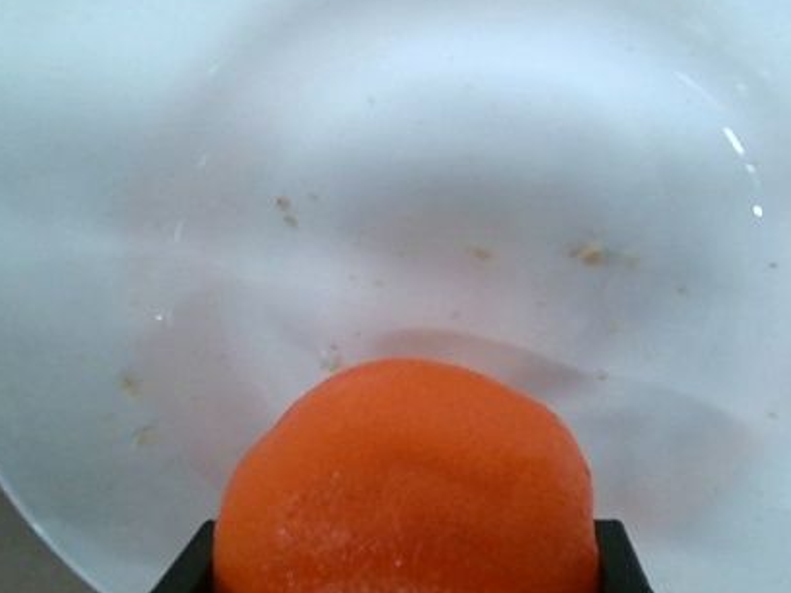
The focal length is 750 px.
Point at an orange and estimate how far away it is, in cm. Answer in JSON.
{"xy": [408, 559], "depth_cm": 12.0}
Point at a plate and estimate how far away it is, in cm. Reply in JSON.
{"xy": [623, 103], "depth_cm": 15.4}
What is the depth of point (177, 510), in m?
0.178
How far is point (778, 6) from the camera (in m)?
0.142
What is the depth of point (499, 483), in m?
0.129
